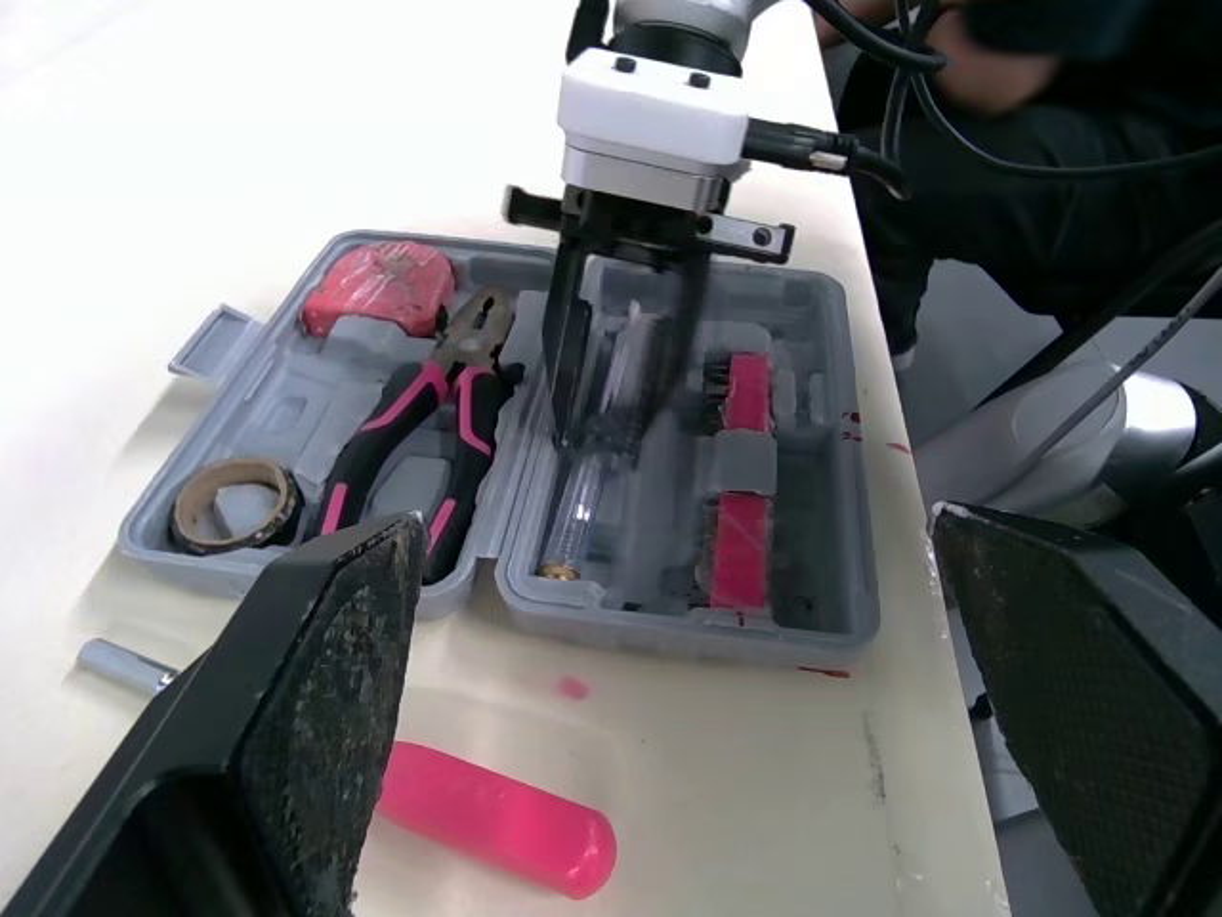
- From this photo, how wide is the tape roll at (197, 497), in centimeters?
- 4.0 centimeters
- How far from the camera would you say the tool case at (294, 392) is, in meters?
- 0.292 meters
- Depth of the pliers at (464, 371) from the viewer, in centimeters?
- 28.5 centimeters
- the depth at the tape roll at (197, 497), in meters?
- 0.248 meters
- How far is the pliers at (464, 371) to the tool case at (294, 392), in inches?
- 2.7 inches
